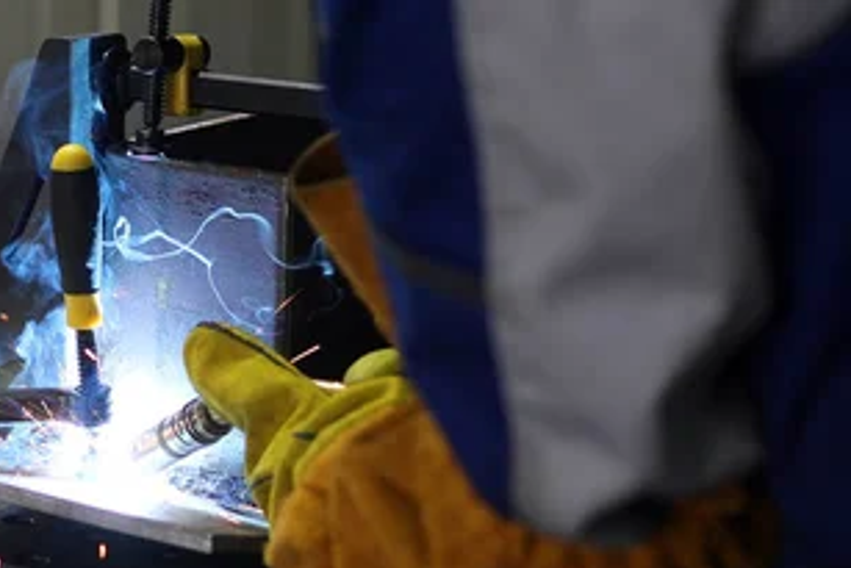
From the viewpoint of this photo, the torch nozzle @ (x=178, y=436) is 2.32 meters away.
The metal sheet @ (x=112, y=508) is at a depth of 2.20 meters.
Between the spot at pixel (x=76, y=453) and the spot at pixel (x=777, y=295), the greater distance from the camera belongs to the spot at pixel (x=76, y=453).
